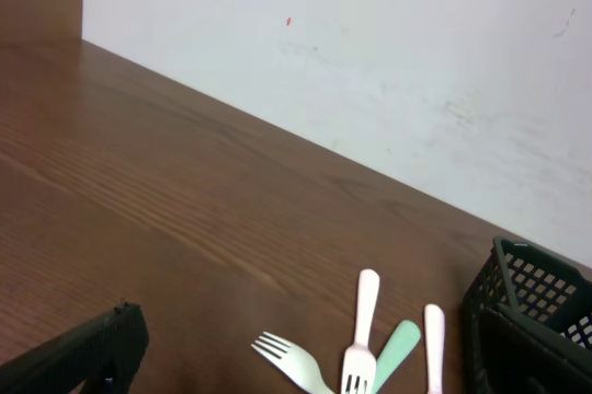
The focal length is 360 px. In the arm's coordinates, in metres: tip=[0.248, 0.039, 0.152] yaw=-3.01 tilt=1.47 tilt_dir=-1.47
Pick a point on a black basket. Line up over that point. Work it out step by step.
Black basket: at (528, 279)
Where the gripper would land: below the image
Error right in the image ~ 0.294 m
Error up in the image ~ 0.216 m
Image right, in the arm's axes = (cos(yaw), sin(yaw)) = (cos(-3.01), sin(-3.01)) = (-0.991, -0.131)
Image up, in the arm's axes = (-sin(yaw), cos(yaw)) = (0.131, -0.991)
Move = error right * image right + error up * image up = 0.294 * (-0.991, -0.131) + 0.216 * (0.131, -0.991) = (-0.263, -0.253) m
Goal = tip + move = (0.248, 0.039) + (-0.263, -0.253) = (-0.015, -0.214) m
Length of the move = sqrt((-0.263)**2 + (-0.253)**2) = 0.365 m
Already lined up (within 0.02 m)? 0.365 >= 0.02, so no
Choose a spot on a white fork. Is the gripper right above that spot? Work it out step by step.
White fork: at (361, 361)
Where the gripper would land: below the image
Error right in the image ~ 0.113 m
Error up in the image ~ 0.118 m
Image right, in the arm's axes = (cos(yaw), sin(yaw)) = (cos(-3.01), sin(-3.01)) = (-0.991, -0.131)
Image up, in the arm's axes = (-sin(yaw), cos(yaw)) = (0.131, -0.991)
Move = error right * image right + error up * image up = 0.113 * (-0.991, -0.131) + 0.118 * (0.131, -0.991) = (-0.097, -0.132) m
Goal = tip + move = (0.248, 0.039) + (-0.097, -0.132) = (0.151, -0.093) m
Length of the move = sqrt((-0.097)**2 + (-0.132)**2) = 0.164 m
Lined up (within 0.02 m)? 0.164 >= 0.02, so no
